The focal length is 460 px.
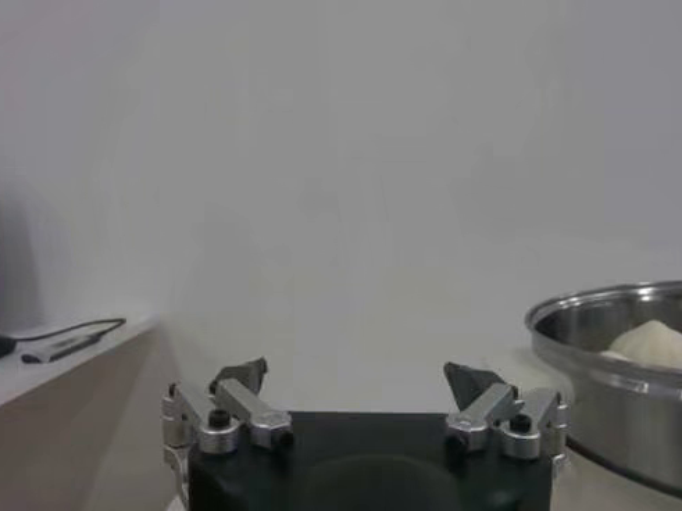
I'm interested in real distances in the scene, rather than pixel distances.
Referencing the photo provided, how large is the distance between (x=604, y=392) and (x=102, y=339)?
21.57 inches

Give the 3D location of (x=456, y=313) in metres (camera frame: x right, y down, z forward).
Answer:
(0.172, 0.086, 0.682)

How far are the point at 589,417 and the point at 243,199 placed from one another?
21.20 inches

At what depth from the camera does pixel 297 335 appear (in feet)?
2.32

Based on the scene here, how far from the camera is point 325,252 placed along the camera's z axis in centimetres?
68.9

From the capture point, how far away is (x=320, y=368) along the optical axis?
708 millimetres

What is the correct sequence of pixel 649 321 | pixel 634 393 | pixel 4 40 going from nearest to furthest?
1. pixel 634 393
2. pixel 649 321
3. pixel 4 40

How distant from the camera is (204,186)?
697mm

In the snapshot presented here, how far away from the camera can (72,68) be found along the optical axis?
0.70 meters

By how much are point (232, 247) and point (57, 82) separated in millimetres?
377

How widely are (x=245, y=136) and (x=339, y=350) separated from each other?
13.92 inches

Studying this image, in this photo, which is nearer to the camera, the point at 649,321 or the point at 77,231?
the point at 649,321

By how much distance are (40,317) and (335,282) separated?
49.0cm

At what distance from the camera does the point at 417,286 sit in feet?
2.24

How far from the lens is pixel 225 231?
70.0 centimetres

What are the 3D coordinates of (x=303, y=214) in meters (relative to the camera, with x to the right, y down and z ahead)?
(-0.056, -0.061, 0.687)

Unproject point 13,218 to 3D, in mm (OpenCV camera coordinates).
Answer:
(-531, -60, 732)

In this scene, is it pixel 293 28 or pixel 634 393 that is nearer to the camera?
pixel 634 393

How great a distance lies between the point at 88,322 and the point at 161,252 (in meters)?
0.17

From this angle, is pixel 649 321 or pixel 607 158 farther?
pixel 607 158

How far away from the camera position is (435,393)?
0.70m

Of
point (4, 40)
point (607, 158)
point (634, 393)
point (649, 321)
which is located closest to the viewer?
point (634, 393)

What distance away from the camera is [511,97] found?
646 mm
